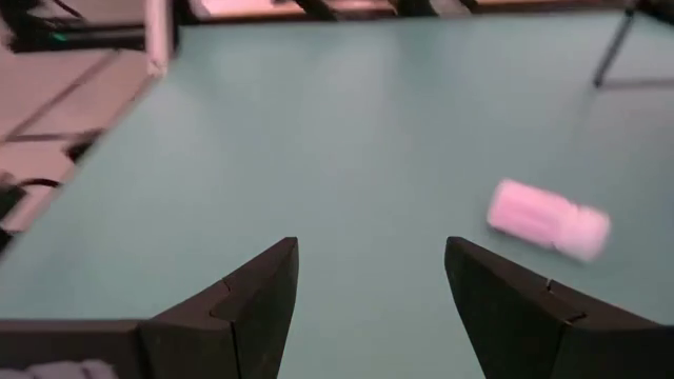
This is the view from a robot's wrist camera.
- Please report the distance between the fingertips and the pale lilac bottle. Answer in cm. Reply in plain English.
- 15.8 cm in a straight line.
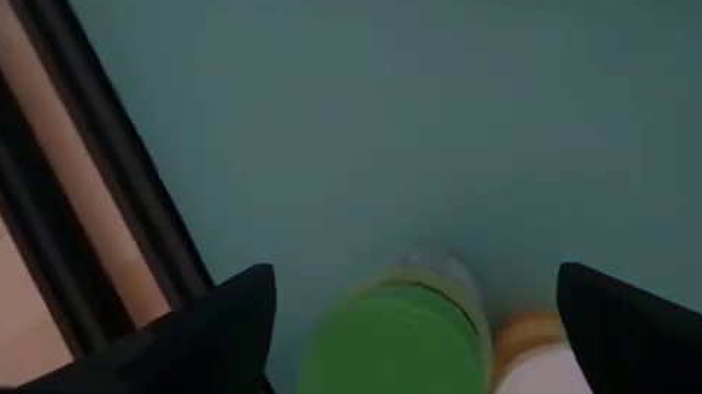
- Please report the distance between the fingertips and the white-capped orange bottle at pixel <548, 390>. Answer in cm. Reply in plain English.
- 7.5 cm in a straight line.
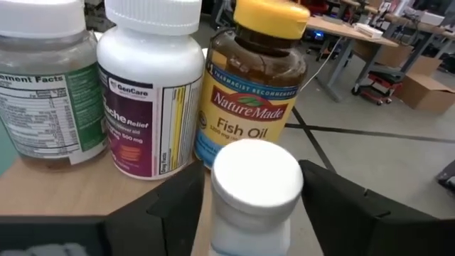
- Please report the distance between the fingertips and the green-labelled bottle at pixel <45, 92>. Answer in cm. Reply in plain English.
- 12.7 cm in a straight line.
